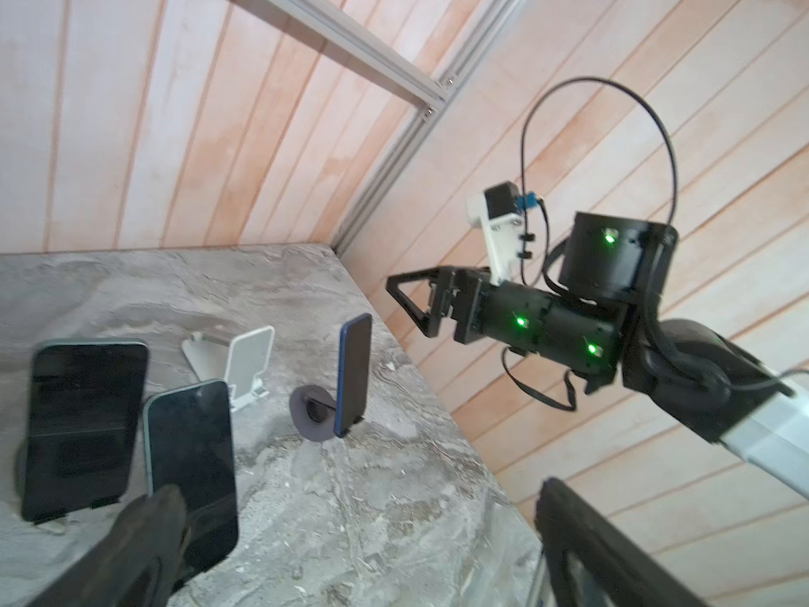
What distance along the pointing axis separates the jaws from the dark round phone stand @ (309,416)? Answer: about 33.2 centimeters
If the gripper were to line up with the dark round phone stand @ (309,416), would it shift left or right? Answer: left
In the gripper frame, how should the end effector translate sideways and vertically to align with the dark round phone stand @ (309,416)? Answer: 6.8 centimeters to the left, 28.9 centimeters down
